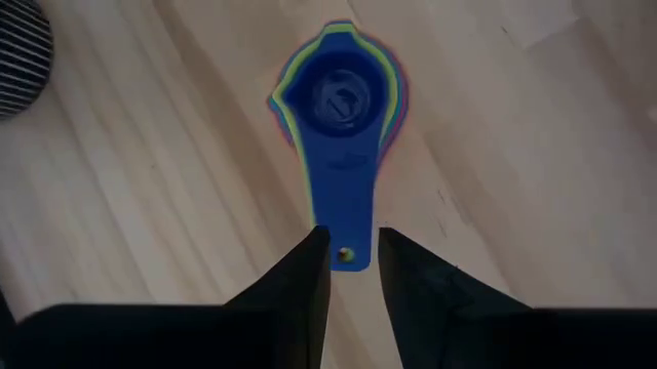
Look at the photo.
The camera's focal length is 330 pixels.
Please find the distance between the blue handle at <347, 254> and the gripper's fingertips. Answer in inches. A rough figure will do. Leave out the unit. 3
